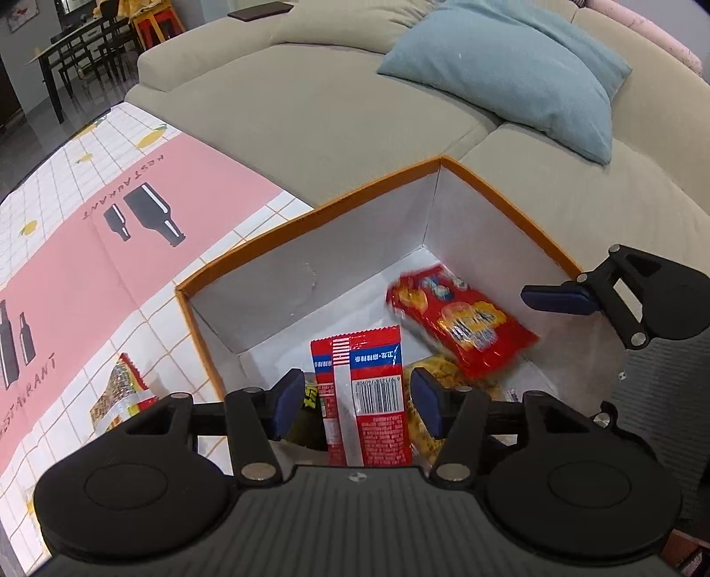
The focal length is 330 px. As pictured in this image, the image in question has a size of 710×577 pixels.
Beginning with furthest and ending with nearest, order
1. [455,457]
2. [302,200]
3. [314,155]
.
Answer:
[314,155]
[302,200]
[455,457]

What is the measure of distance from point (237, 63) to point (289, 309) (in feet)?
2.462

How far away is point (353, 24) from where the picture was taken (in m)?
0.568

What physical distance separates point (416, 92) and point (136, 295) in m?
0.521

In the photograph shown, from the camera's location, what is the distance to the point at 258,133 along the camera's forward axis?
0.448m

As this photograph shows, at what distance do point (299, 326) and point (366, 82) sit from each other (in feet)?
1.570

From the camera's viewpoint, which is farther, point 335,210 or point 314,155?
point 314,155

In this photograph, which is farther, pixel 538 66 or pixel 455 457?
pixel 538 66

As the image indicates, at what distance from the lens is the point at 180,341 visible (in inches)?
10.92

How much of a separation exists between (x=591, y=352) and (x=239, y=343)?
26.6 cm

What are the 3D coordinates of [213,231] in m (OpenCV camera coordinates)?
(-0.162, -0.073, 0.346)

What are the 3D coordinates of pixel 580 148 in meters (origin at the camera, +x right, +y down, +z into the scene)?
(0.346, -0.228, 0.388)

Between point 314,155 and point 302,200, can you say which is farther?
point 314,155

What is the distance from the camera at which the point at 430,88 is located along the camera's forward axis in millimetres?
496

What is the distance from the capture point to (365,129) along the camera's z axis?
437 mm

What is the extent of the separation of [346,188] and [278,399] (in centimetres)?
31.5

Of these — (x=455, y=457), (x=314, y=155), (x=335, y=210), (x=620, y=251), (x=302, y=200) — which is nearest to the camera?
(x=455, y=457)

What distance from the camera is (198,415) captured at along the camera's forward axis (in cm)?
8.6

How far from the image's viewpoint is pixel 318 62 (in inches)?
22.85

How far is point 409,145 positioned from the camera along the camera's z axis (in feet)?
1.376

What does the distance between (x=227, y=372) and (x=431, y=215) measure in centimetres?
21.0

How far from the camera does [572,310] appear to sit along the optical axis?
0.158m

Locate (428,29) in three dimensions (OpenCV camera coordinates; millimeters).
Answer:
(133, -494, 455)
